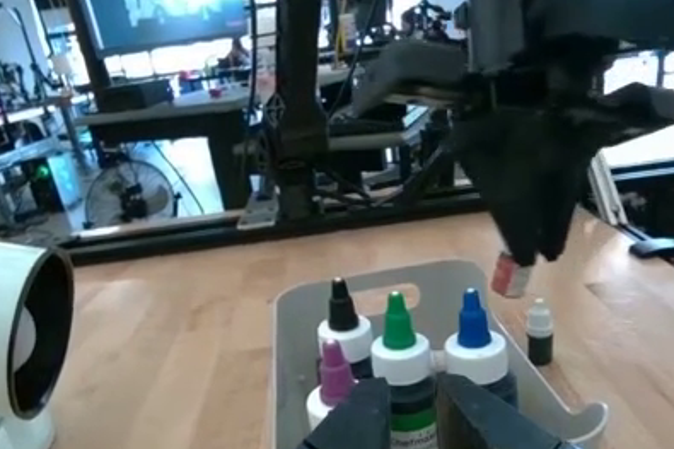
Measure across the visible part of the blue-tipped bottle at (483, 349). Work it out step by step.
Physical size: about 2.7 cm
Opposite edges: (446, 359), (506, 344)
Apparent size = sqrt((506 - 446)^2 + (359 - 344)^2) = 62 px
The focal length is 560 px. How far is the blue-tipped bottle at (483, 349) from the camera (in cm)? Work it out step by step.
Distance = focal length * physical size / apparent size = 560 * 2.7 / 62 = 24.4 cm
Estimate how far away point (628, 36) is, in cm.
23.0
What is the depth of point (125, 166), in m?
3.411
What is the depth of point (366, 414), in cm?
8.6
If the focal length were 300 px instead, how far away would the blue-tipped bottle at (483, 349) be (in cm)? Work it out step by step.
Distance = focal length * physical size / apparent size = 300 * 2.7 / 62 = 13.1 cm
